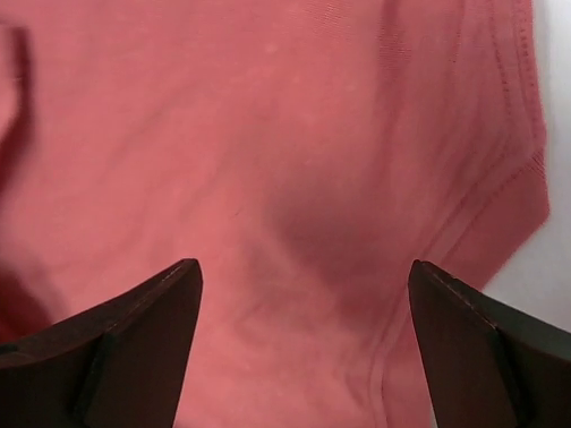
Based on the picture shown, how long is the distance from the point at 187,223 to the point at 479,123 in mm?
126

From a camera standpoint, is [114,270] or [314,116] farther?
[114,270]

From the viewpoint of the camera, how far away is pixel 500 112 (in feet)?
0.483

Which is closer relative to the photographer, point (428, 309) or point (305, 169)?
point (428, 309)

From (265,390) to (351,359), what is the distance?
5.2cm

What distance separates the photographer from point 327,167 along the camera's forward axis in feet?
0.562

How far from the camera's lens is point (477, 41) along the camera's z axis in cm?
14.0

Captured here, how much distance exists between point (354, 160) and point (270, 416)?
149 mm

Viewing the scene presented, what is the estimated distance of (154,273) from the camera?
21.7 cm

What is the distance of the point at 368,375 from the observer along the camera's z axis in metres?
0.209

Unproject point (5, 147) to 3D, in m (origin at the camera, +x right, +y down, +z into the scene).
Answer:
(-0.129, -0.031, 0.208)

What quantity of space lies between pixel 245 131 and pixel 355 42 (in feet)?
0.175

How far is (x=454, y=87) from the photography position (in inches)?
5.81

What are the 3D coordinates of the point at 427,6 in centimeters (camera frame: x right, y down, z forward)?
(4.6, -6.7, 14.0)

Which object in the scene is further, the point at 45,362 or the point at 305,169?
the point at 305,169

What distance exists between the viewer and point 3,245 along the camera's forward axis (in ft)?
0.774

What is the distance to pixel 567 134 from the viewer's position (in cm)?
14.4
